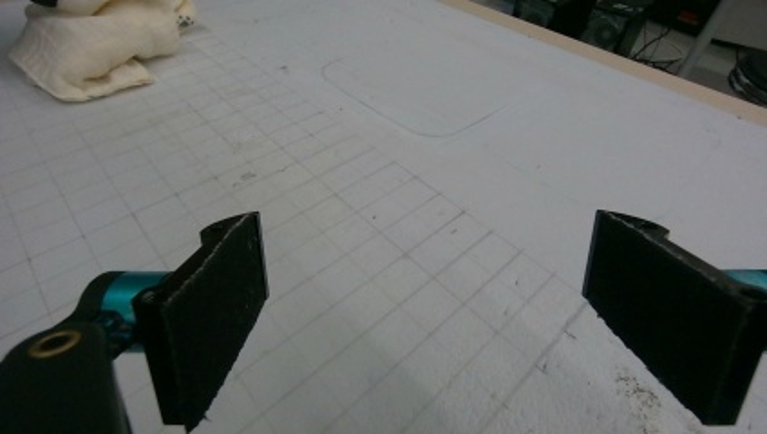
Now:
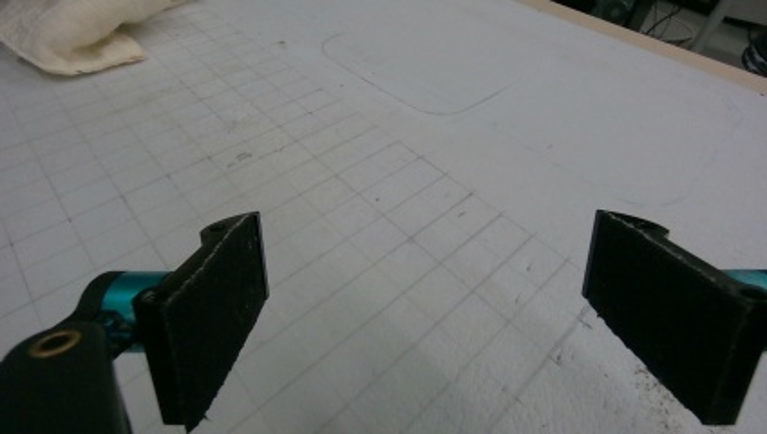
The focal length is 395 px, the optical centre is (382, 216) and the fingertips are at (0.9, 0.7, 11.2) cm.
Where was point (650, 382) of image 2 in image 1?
[630, 389]
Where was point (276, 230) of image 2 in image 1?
[278, 246]
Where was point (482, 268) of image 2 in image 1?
[472, 282]
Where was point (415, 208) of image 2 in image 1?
[410, 226]
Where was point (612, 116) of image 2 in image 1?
[598, 138]
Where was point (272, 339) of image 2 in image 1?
[275, 349]
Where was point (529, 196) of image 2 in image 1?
[518, 213]
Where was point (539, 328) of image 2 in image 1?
[527, 338]
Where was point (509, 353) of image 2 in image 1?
[497, 362]
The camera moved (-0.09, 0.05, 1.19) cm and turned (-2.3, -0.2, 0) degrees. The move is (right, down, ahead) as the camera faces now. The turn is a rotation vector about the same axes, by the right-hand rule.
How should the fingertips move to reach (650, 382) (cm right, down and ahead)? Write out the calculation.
Same point in image 1: (630, 389)
Lens distortion: small
Without the rotation = (630, 389) rotated by (2.3, 0.2, 0) degrees = (628, 371)
Shift in x = 628 - 650 = -22 px
Pixels from centre = 628 - 382 = 246 px
Depth = (focal length * move right - pixels from centre * move ahead) / shift = (395 * (-0.09) - 246 * 1.19) / (-22) = (-35.55 - 292.74) / (-22) = -328.29 / (-22) = 14.9 cm
Right of the camera = (x - centre x) * depth / focal length = (650 - 382) * 14.9 / 395 = 10.1 cm
Down from the camera = (y - centre y) * depth / focal length = (382 - 216) * 14.9 / 395 = 6.3 cm
From the fingertips = (right, down, depth) - fingertips = (10.1, 6.3, 14.9) - (0.9, 0.7, 11.2) = (9.2, 5.6, 3.7) cm
Between the fingers? no
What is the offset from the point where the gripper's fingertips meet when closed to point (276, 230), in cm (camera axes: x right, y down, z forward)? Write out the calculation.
Same point in image 1: (278, 246)
Lens distortion: small
Without the rotation = (278, 246) rotated by (2.3, 0.2, 0) degrees = (280, 230)
Shift in x = 280 - 276 = 4 px, too small to triangulate
Estimated depth ~ 19.0 cm
Right of the camera = (x - centre x) * depth / focal length = (276 - 382) * 19.0 / 395 = -5.1 cm
Down from the camera = (y - centre y) * depth / focal length = (230 - 216) * 19.0 / 395 = 0.7 cm
From the fingertips = (right, down, depth) - fingertips = (-5.1, 0.7, 19.0) - (0.9, 0.7, 11.2) = (-6.0, 0.0, 7.8) cm
Between the fingers? no
